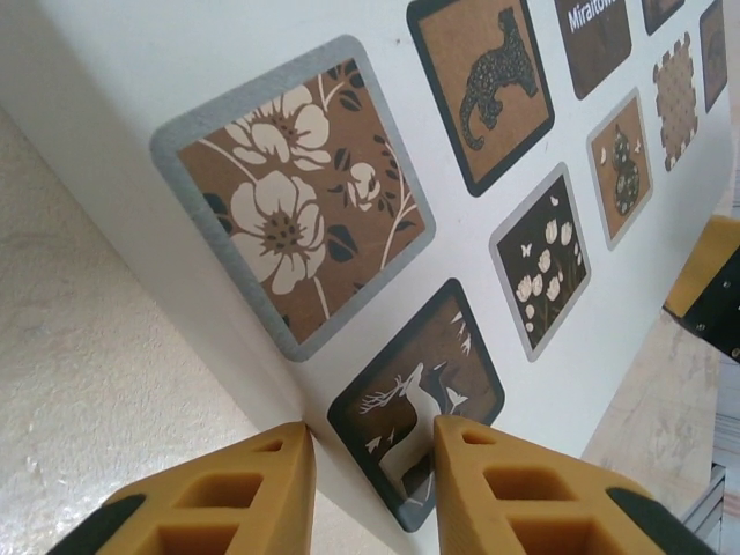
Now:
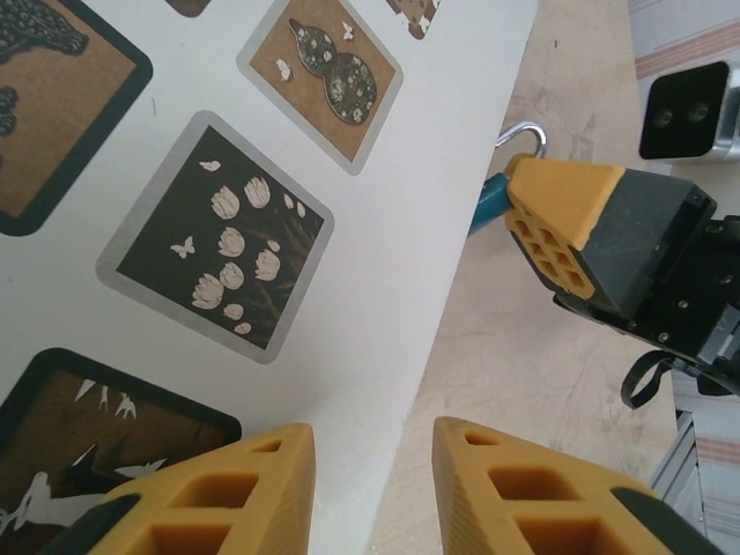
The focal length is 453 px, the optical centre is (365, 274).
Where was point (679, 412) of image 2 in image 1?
[714, 464]
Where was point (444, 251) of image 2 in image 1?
[629, 247]
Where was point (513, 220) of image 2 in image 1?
hidden
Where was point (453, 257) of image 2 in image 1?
[634, 255]
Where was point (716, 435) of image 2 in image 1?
out of view
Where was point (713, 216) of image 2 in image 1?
out of view
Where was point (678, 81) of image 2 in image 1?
out of view
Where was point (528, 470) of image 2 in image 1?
on the gripper
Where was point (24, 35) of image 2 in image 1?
moved
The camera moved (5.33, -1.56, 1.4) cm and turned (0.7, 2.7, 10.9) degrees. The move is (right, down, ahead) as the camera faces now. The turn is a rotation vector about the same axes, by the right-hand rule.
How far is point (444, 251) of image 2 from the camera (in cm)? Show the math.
In image 1: (629, 247)
Lens distortion: small
With the camera's turn undone = (629, 247) rotated by (-0.7, -2.7, -10.9) degrees = (592, 207)
Shift in x = 592 − 444 = 148 px
Pixels from centre = 592 − 365 = 227 px
Depth = (focal length × move right − pixels from centre × move ahead) ÷ shift = (453 × 5.33 − 227 × 1.4) ÷ 148 = (2414.49 − 317.8) ÷ 148 = 2096.69 ÷ 148 = 14.2 cm
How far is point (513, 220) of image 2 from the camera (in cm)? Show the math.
In image 1: hidden, so can't triangulate
Estimated depth ≈ 20.1 cm
